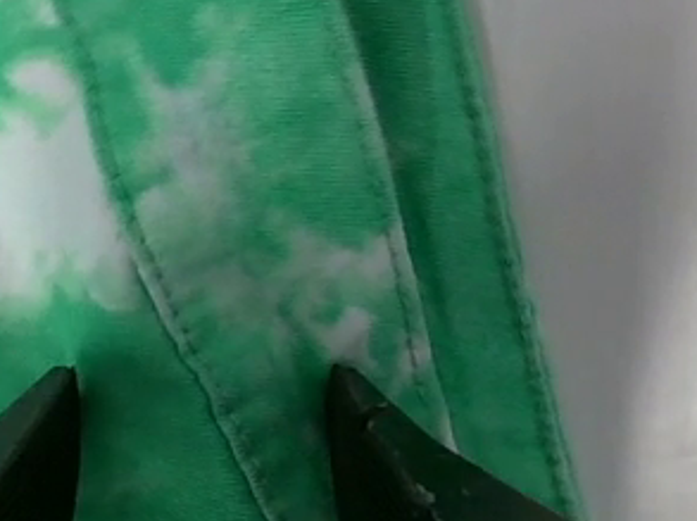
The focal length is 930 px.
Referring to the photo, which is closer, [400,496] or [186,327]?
[400,496]

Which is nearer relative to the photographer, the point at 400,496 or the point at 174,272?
the point at 400,496

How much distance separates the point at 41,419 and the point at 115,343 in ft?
0.08

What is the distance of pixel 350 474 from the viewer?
127mm

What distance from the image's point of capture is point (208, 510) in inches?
5.44

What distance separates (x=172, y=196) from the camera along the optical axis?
135 millimetres

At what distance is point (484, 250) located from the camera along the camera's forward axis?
145mm

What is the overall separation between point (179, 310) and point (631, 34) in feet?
0.25

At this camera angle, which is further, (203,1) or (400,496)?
(203,1)

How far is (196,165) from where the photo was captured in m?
0.14

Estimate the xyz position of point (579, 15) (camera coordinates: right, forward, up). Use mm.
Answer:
(33, 143, 36)

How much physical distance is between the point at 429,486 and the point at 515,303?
5.3 cm

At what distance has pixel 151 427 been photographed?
14.0 cm

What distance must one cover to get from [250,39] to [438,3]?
1.16 inches

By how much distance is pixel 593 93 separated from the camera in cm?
14.4

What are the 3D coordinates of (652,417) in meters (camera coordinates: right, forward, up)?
(0.045, 0.148, -0.024)

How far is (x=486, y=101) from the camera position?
144 mm

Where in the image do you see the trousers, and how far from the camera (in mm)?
(170, 170), 135 mm
